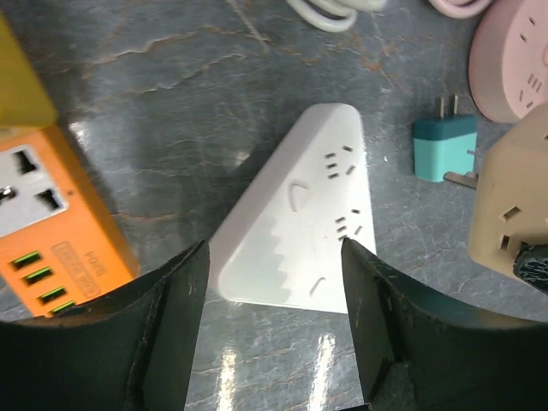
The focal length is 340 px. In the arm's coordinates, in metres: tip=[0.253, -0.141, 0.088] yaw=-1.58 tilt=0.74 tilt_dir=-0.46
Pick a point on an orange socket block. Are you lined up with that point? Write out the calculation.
Orange socket block: at (69, 257)
Spot straight below the gripper: (252, 228)
Offset right in the picture ≈ -0.091 m
Offset up in the picture ≈ -0.010 m
Picture right, in the arm's axes = (cos(yaw), sin(yaw)) = (cos(-1.58), sin(-1.58)) = (-0.009, -1.000)
Picture up, in the arm's axes = (-sin(yaw), cos(yaw)) = (1.000, -0.009)
Move = offset right * picture right + offset up * picture up = -0.091 * (-0.009, -1.000) + (-0.010) * (1.000, -0.009) = (-0.009, 0.091) m
New position = tip + move = (0.253, -0.141) + (-0.009, 0.091) = (0.244, -0.050) m
Length of the move = sqrt((-0.009)^2 + 0.091^2) = 0.091 m
Lined up (within 0.02 m)? 0.091 >= 0.02, so no
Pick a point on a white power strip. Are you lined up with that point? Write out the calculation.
White power strip: at (275, 247)
Spot straight below the gripper: (252, 228)
Offset right in the picture ≈ 0.013 m
Offset up in the picture ≈ -0.014 m
Picture right, in the arm's axes = (cos(yaw), sin(yaw)) = (cos(-1.58), sin(-1.58)) = (-0.009, -1.000)
Picture up, in the arm's axes = (-sin(yaw), cos(yaw)) = (1.000, -0.009)
Move = offset right * picture right + offset up * picture up = 0.013 * (-0.009, -1.000) + (-0.014) * (1.000, -0.009) = (-0.014, -0.013) m
New position = tip + move = (0.253, -0.141) + (-0.014, -0.013) = (0.239, -0.154) m
Length of the move = sqrt((-0.014)^2 + (-0.013)^2) = 0.019 m
Lined up (within 0.02 m)? 0.019 < 0.02, so yes
